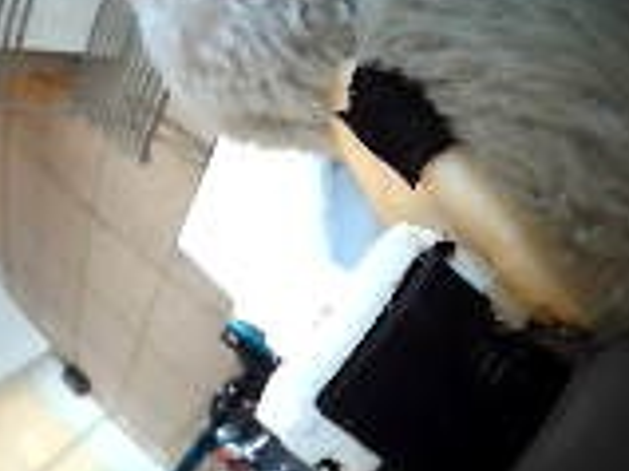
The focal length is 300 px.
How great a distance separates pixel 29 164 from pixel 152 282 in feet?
4.487

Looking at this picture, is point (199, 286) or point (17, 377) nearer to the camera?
point (199, 286)

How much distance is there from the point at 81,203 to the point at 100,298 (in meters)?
0.672

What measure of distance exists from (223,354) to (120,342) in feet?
2.966

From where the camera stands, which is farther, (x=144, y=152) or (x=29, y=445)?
(x=29, y=445)

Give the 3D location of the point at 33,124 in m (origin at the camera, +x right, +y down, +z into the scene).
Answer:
(-1.784, -0.799, 1.355)

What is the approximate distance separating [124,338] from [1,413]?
1.734 metres

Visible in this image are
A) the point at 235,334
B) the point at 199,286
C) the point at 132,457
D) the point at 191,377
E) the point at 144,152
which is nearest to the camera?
the point at 235,334

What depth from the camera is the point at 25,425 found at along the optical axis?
1537 millimetres

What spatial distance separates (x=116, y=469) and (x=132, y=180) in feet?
8.537

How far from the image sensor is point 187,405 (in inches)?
66.80

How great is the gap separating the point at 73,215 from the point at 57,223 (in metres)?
0.256

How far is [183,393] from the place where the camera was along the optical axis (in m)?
1.667

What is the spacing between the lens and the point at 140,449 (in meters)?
2.111

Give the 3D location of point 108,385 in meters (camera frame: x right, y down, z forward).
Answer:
(-1.678, 1.321, 1.983)

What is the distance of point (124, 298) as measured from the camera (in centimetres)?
155.2

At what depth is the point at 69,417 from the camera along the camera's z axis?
1.878 m

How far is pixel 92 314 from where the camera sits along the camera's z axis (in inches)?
67.86

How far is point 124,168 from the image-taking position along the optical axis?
127.0 centimetres

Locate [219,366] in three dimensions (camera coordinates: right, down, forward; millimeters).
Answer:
(-478, 708, 1483)

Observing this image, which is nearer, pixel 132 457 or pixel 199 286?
pixel 199 286

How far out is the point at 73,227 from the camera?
1.513 metres

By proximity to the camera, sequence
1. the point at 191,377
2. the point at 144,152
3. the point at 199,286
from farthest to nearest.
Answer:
the point at 191,377
the point at 199,286
the point at 144,152
